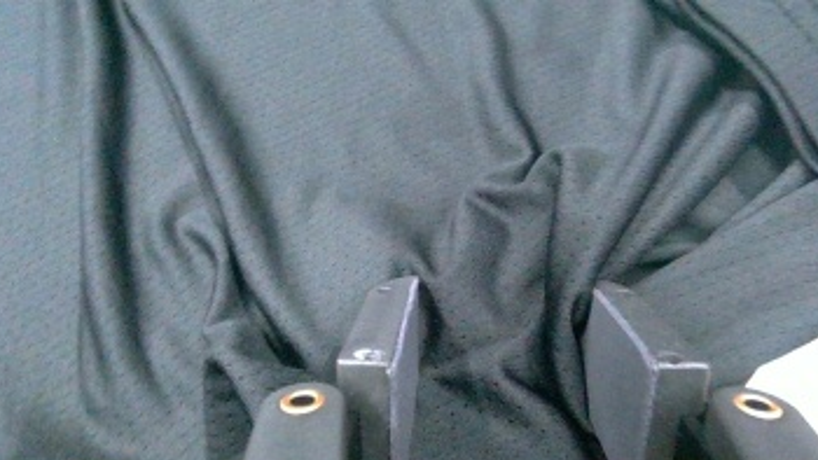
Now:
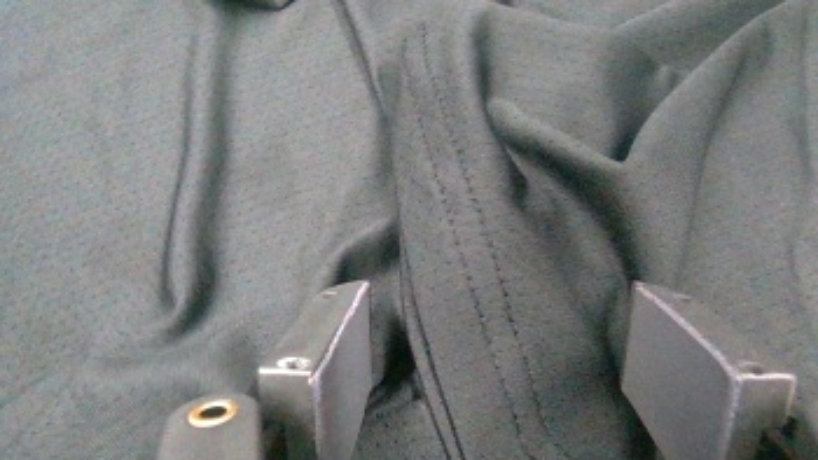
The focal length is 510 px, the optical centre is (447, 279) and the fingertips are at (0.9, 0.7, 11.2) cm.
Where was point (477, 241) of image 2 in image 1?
[295, 196]
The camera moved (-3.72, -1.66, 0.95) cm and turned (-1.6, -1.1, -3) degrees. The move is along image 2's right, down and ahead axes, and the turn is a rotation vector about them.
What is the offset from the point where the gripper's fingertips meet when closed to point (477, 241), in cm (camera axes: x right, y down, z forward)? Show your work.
Match in image 1: (295, 196)
Lens distortion: small
Without the rotation = (295, 196) rotated by (1.6, 1.1, 3) degrees = (310, 174)
Disparity in x = 310 - 477 = -167 px
Pixels from centre = 310 - 447 = -137 px
Depth = (focal length * move right - pixels from centre * move ahead) / disparity = (510 * (-3.72) - (-137) * 0.95) / (-167) = (-1897.2 - (-130.15)) / (-167) = -1767.05 / (-167) = 10.6 cm
Right of the camera = (x - centre x) * depth / focal length = (477 - 447) * 10.6 / 510 = 0.6 cm
Down from the camera = (y - centre y) * depth / focal length = (241 - 279) * 10.6 / 510 = -0.8 cm
Offset = (right, down, depth) - fingertips = (0.6, -0.8, 10.6) - (0.9, 0.7, 11.2) = (-0.3, -1.5, -0.6) cm
Would the fingertips close on that exact spot? maybe
